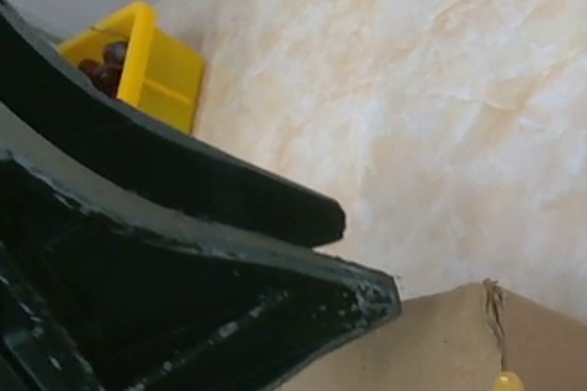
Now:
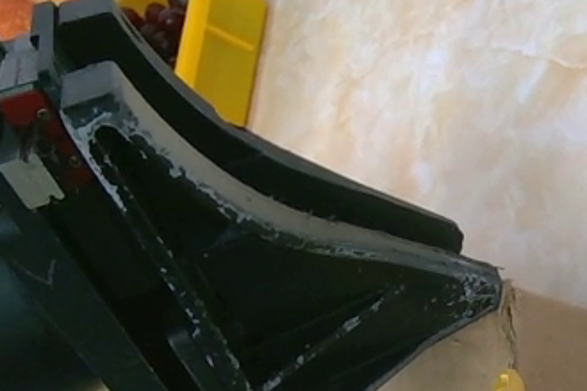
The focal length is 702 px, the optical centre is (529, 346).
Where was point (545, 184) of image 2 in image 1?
[483, 214]
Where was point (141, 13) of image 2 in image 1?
[75, 66]
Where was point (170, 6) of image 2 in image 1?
[105, 61]
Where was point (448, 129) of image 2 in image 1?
[388, 169]
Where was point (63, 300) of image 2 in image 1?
moved
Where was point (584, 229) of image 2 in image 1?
[521, 252]
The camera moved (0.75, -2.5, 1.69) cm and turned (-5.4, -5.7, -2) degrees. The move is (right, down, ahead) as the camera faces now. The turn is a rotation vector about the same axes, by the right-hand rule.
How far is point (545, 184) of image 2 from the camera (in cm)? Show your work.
Same point in image 1: (483, 214)
Lens distortion: small
Corrected for the turn = (483, 214) rotated by (5.4, 5.7, 2) degrees = (559, 144)
Shift in y = 144 − 184 = -40 px
Pixels from centre = 144 − 346 = -202 px
Depth = (focal length × move down − pixels from centre × move ahead) ÷ shift = (702 × (-2.5) − (-202) × 1.69) ÷ (-40) = (-1755 − (-341.38)) ÷ (-40) = -1413.62 ÷ (-40) = 35.3 cm
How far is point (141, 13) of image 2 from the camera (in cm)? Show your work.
Same point in image 1: (75, 66)
Lens distortion: too large to triangulate
Estimated depth ≈ 59.7 cm
